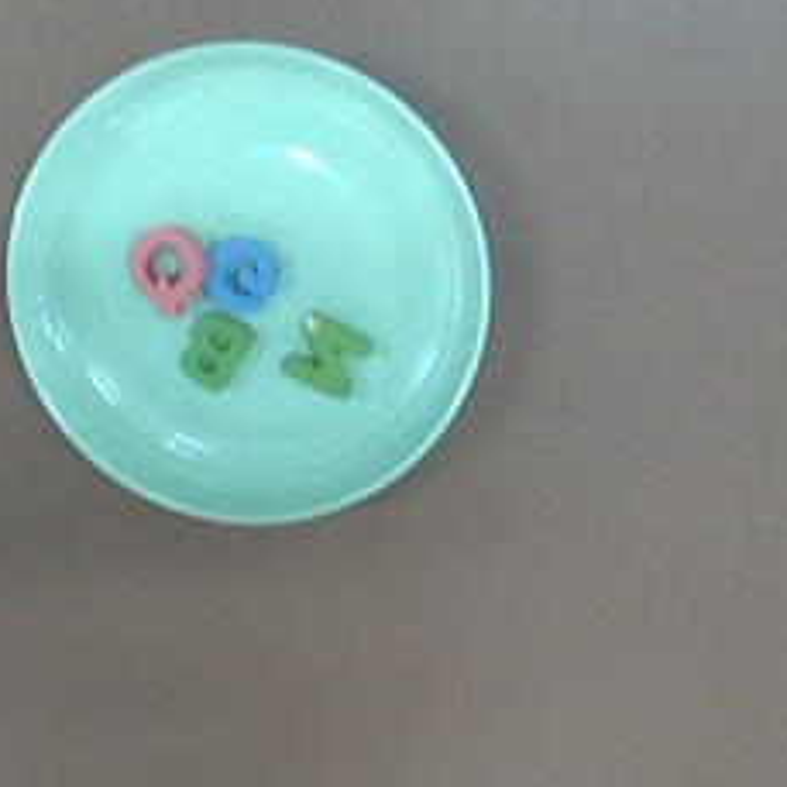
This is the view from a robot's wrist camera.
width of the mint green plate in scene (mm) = 197
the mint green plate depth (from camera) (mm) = 548
